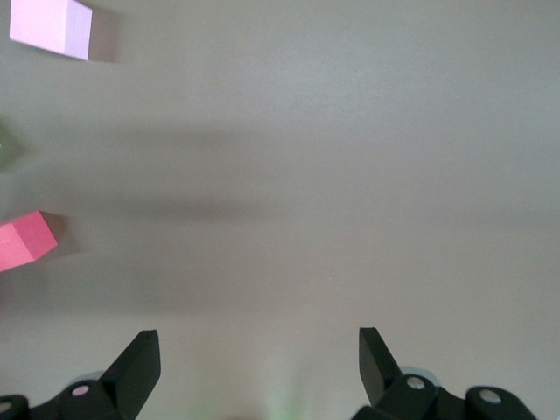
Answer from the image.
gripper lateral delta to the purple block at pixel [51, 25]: 10.0 inches to the left
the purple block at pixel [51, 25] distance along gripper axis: 10.1 inches
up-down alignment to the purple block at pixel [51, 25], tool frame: 9.7 inches up
